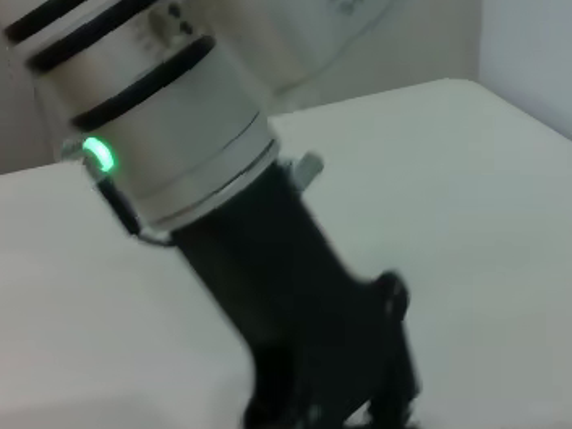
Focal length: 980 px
[request] What is the depth value of point (203, 374)? Reply in plain English.
[reply] That's 51.5 cm.
[request] What's the camera-distance offset of point (281, 131) beyond point (216, 2)? Reply in plain English.
[reply] 46.1 cm farther.
[request] Is it the case that point (566, 112) is closer to the camera than point (315, 285)? Return a boolean.
[reply] false
[request] need distance point (96, 130) to point (566, 112)
Reply in plain English.
[reply] Around 50.0 cm, point to point.
[request] How far away does point (214, 177) sit from the point where this was shot? Reply in plain English.
[reply] 31.8 cm.
